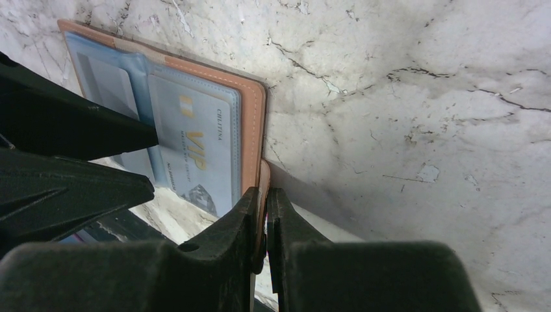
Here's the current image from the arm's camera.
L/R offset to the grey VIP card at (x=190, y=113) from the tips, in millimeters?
left: 39 mm

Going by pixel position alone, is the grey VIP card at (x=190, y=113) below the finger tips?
no

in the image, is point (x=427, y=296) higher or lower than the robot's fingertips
lower

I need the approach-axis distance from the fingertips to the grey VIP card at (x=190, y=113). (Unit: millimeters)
around 32 mm

